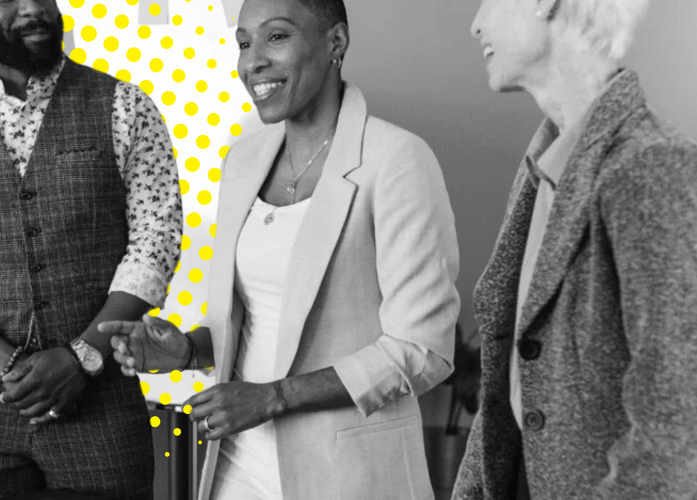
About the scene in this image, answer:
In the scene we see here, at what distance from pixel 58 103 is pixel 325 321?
0.80 metres

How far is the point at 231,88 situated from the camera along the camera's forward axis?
12.6 ft

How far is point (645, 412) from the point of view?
1322mm

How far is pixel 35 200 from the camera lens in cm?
245

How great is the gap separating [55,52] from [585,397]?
1601 millimetres

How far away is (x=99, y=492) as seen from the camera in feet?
7.88

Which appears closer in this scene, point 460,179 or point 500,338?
point 500,338

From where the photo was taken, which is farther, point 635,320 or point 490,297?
point 490,297

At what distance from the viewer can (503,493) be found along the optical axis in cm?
161

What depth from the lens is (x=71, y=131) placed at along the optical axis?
250cm

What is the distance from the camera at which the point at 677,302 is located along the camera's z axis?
1.31 metres

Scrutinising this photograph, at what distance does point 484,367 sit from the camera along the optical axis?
63.2 inches

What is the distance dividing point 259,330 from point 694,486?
1.04 m

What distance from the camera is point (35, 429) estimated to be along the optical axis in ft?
7.81

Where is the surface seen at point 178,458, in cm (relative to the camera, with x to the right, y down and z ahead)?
(-54, 66, 379)

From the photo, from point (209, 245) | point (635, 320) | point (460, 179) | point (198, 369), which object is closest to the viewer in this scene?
point (635, 320)

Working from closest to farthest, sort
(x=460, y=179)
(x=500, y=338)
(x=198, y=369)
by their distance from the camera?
(x=500, y=338)
(x=198, y=369)
(x=460, y=179)

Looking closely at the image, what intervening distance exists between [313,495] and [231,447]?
0.66 ft

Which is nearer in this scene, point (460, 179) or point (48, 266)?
point (48, 266)

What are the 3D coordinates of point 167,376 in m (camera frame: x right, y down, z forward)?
(-0.56, 0.39, 3.69)

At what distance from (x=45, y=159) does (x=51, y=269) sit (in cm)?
23

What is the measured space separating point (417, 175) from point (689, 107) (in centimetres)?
574

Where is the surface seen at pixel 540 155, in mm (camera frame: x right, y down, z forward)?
(254, -125, 1613)
